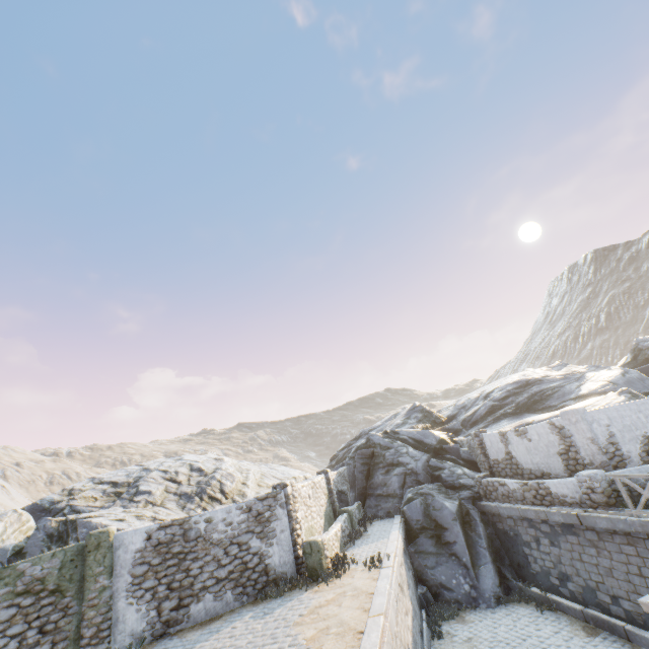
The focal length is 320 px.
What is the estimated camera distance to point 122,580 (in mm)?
9789

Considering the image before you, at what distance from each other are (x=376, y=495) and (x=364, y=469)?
1.77 metres

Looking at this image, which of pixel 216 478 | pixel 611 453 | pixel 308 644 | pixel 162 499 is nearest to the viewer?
pixel 308 644

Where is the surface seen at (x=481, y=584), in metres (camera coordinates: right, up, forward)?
(6.69, -11.11, 13.86)

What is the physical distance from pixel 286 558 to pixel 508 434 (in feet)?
37.0

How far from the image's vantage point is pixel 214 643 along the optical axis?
8.31 meters

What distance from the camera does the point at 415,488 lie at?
57.7 feet

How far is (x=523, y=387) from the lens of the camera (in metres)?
27.3

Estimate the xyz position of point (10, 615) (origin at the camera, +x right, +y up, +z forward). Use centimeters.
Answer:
(-849, -785, 877)

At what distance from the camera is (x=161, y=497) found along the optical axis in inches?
675

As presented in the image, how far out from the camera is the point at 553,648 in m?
10.1

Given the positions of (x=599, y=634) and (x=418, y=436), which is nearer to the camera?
(x=599, y=634)

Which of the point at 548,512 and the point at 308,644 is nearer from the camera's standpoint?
the point at 308,644

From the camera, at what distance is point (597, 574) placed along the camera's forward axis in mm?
10680

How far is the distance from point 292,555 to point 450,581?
7.93 metres

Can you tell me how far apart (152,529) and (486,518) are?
48.7 feet

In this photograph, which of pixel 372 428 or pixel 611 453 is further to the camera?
pixel 372 428

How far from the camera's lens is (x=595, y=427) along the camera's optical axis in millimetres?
12000

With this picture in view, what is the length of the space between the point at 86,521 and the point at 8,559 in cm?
269

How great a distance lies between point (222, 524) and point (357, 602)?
5185 millimetres

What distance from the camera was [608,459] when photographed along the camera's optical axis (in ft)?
37.9

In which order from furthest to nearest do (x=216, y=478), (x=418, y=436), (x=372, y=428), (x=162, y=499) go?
(x=372, y=428) → (x=418, y=436) → (x=216, y=478) → (x=162, y=499)

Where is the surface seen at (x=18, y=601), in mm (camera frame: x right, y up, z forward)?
(-8406, -7625, 8922)
